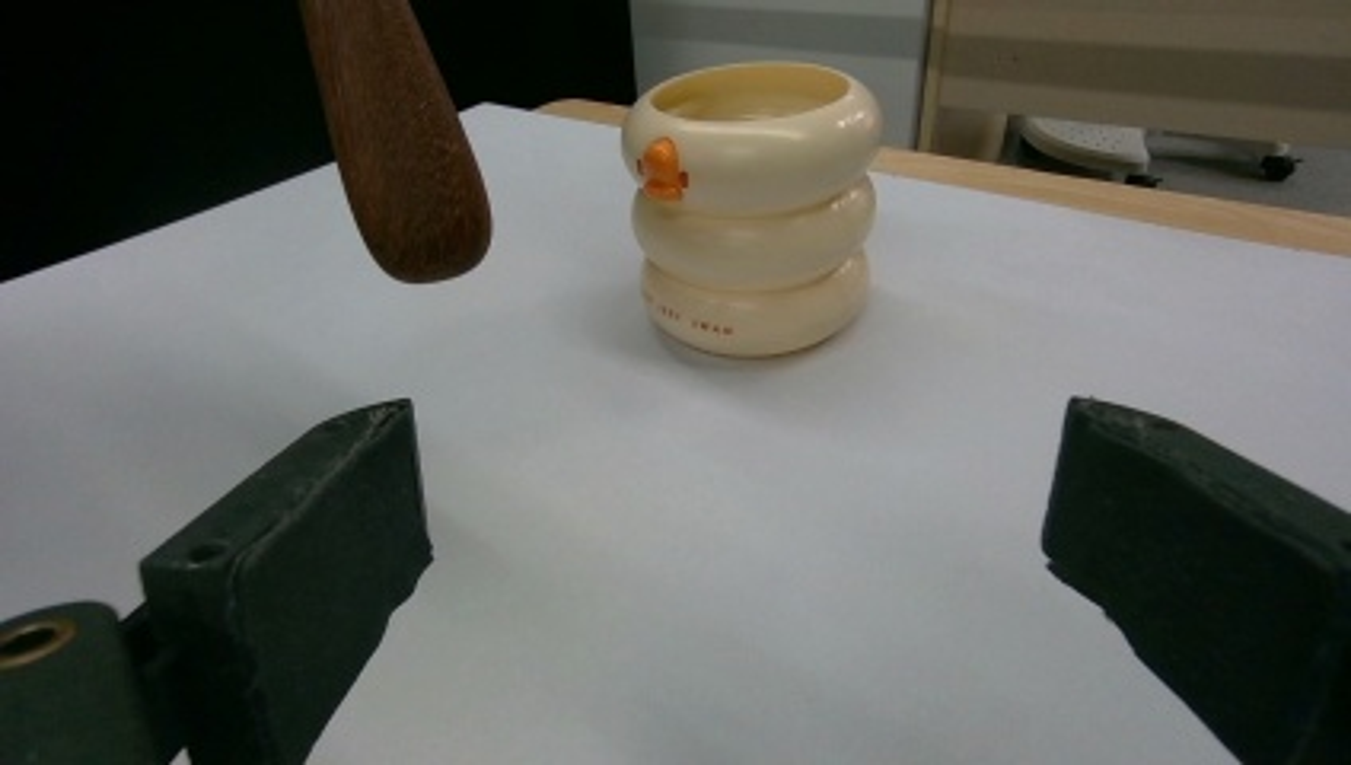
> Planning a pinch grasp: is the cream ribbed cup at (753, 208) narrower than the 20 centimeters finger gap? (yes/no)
Yes
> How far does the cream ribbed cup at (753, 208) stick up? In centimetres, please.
10.0
